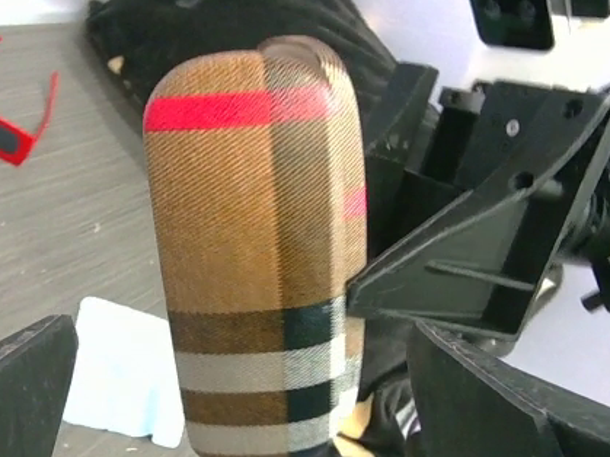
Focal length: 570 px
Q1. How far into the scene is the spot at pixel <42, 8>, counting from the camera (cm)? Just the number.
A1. 77.1

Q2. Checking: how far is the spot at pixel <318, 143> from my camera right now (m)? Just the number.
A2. 0.175

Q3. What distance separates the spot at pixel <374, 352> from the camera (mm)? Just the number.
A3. 647

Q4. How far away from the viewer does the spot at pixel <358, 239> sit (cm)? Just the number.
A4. 19.7

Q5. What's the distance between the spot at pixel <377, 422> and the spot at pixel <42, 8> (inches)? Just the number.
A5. 27.5

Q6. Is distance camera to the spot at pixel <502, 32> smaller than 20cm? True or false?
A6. False.

